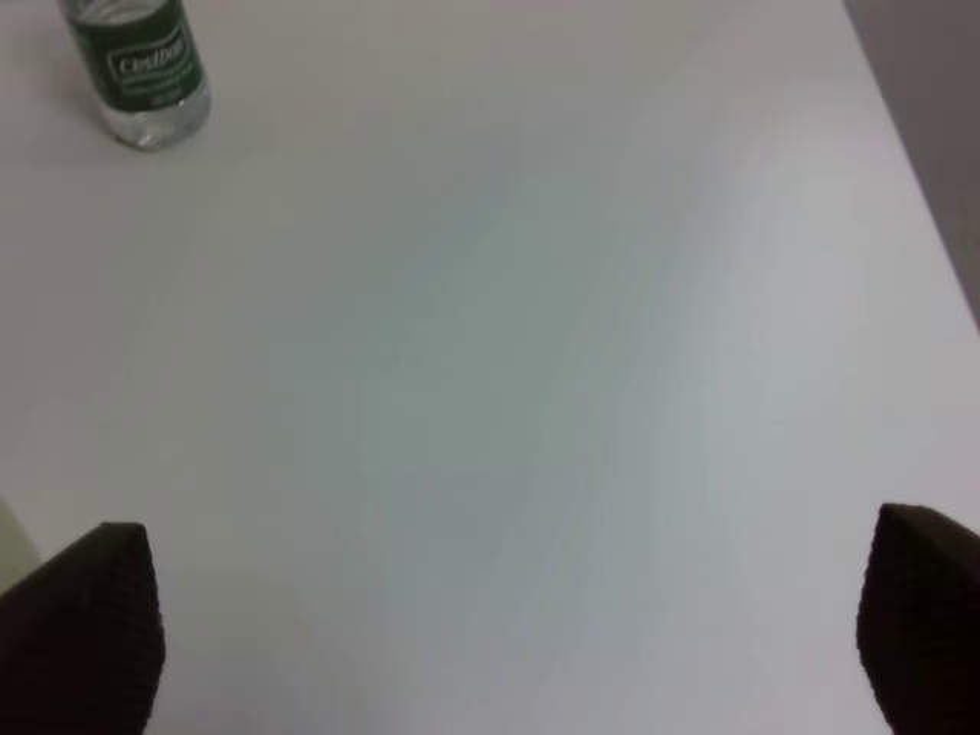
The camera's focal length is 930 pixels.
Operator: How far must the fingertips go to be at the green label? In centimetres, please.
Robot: 41.5
